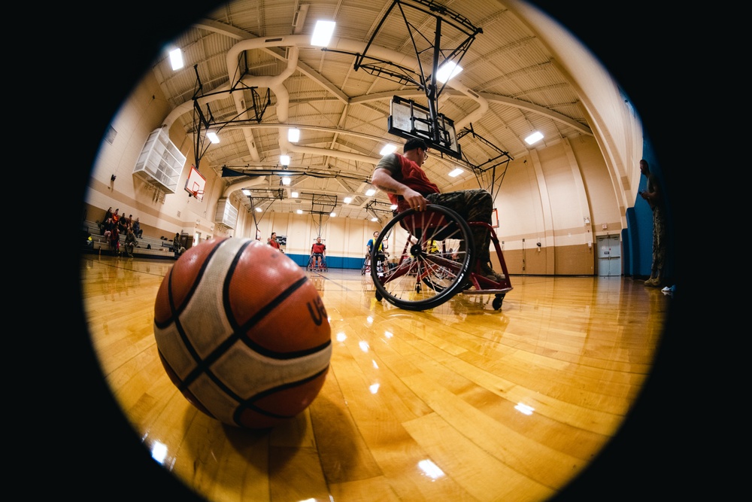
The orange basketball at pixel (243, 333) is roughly 24.0 centimeters across.
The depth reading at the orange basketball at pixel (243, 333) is 34.7 centimeters.
